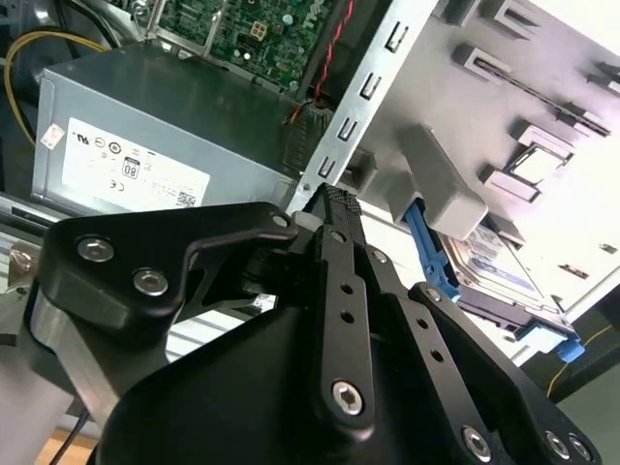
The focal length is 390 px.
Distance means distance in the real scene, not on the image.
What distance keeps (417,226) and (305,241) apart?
0.228 meters

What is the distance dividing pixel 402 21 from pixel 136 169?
0.155m

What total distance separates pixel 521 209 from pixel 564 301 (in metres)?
0.160

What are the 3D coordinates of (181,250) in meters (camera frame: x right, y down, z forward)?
(-0.027, 0.004, 0.083)

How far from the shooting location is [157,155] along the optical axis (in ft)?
0.685

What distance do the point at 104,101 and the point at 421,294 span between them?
7.11 inches

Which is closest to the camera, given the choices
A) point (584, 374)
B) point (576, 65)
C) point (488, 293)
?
point (488, 293)

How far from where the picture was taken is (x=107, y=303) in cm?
6.6

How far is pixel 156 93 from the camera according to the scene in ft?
0.725

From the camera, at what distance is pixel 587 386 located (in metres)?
1.738

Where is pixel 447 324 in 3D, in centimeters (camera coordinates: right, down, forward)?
(3.9, 2.6, 10.7)

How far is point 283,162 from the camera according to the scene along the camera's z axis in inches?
8.73

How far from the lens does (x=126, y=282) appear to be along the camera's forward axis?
69 mm

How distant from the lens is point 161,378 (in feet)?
0.198

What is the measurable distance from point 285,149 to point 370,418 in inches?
7.67

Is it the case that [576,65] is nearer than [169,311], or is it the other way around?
[169,311]

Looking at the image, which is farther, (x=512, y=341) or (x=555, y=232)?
(x=512, y=341)

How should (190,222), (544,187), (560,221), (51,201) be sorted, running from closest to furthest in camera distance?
(190,222), (51,201), (544,187), (560,221)

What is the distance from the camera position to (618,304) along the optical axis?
142.2cm

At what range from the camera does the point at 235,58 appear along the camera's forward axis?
311 mm

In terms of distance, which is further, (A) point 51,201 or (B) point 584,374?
(B) point 584,374

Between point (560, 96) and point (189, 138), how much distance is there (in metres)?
0.312

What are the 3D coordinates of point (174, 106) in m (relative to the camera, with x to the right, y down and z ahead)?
(-0.076, -0.072, 0.219)
